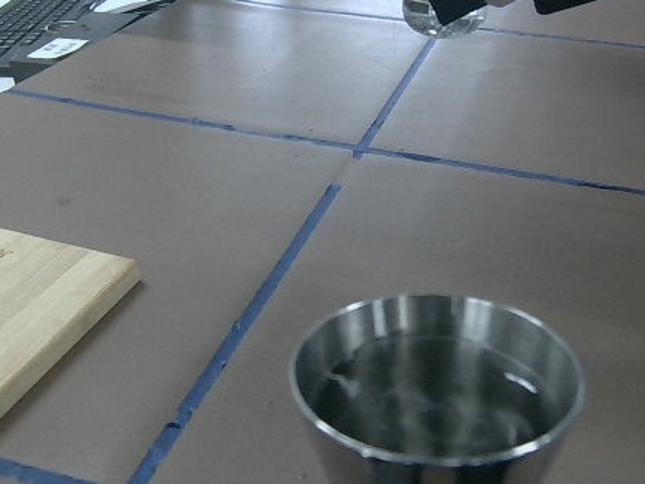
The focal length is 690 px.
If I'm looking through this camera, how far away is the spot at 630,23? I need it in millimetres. 972 millimetres.
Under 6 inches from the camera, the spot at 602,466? No.
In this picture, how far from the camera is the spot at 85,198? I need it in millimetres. 583 millimetres.
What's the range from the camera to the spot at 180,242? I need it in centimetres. 53.1 centimetres.
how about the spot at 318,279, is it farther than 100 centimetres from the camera No.
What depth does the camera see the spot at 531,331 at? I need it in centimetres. 13.8 centimetres.
